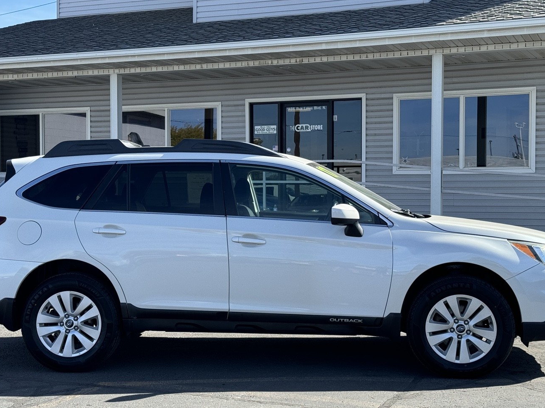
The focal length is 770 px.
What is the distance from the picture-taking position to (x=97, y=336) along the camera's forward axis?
5.87 meters

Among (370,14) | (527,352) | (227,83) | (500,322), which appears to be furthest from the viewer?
(227,83)

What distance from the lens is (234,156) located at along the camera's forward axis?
610 centimetres

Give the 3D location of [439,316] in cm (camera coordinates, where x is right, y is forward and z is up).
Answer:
(124, 570, -83)

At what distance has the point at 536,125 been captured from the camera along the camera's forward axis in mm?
12955

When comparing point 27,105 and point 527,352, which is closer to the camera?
point 527,352

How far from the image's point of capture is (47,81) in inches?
635

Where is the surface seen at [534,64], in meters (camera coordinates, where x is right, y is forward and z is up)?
(4.39, 12.96, 2.34)

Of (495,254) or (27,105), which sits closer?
(495,254)

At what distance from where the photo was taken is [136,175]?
240 inches

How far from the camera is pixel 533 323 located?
18.4ft

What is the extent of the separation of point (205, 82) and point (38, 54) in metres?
3.46

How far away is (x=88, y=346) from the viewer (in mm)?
5884

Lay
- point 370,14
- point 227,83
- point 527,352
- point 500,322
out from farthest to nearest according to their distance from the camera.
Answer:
1. point 227,83
2. point 370,14
3. point 527,352
4. point 500,322

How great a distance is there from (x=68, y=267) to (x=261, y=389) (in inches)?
71.7

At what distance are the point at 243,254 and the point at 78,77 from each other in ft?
32.9

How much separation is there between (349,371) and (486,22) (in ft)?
20.5

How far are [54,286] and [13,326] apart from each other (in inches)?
19.4

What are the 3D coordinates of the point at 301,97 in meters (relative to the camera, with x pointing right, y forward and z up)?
(0.55, 14.58, 2.03)

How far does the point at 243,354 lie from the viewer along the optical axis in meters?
6.70

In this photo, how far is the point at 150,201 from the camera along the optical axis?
19.7 ft

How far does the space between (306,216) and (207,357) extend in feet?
5.38

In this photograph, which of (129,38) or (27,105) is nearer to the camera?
(129,38)
